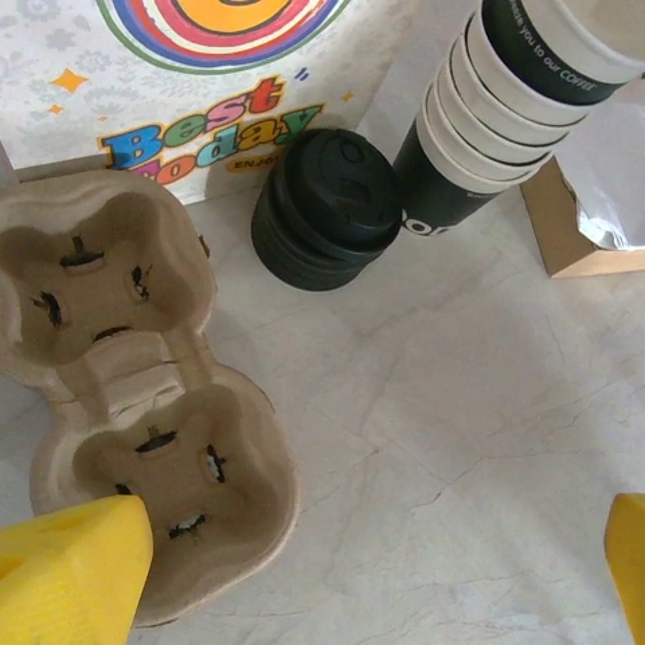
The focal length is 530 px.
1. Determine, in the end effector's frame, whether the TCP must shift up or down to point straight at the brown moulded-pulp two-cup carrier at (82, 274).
The gripper should go down.
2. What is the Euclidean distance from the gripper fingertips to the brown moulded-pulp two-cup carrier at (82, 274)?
I'd put it at 263 mm.
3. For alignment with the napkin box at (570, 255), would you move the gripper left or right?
The answer is right.
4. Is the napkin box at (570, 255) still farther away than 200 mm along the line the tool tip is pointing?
yes
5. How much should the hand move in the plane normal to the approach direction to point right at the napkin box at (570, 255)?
The gripper should go 163 mm to the right and 67 mm down.
